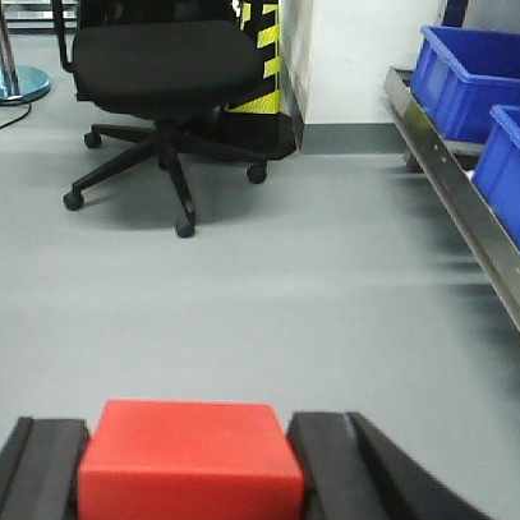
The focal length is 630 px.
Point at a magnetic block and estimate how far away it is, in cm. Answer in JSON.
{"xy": [191, 486], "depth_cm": 9.5}
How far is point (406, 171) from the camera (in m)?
2.038
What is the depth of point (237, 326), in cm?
151.4
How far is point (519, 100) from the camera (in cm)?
142.7
